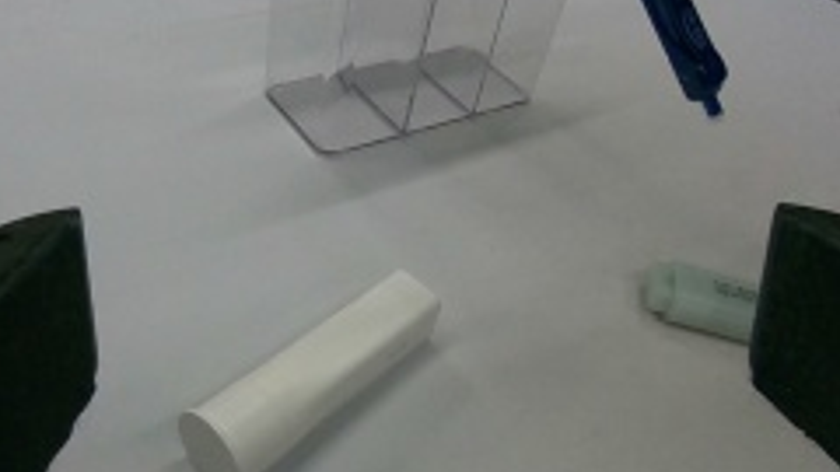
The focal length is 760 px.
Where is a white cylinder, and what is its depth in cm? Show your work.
Location: (313, 382)
Edge pixels: (196, 471), (419, 280)
Size in pixels = sqrt((419 - 196)^2 + (471 - 280)^2) = 294 px
True size: about 9.0 cm
Depth = focal length * true size / size in pixels = 760 * 9.0 / 294 = 23.3 cm
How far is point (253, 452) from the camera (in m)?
0.197
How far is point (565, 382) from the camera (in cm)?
25.3
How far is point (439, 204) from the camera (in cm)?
31.7
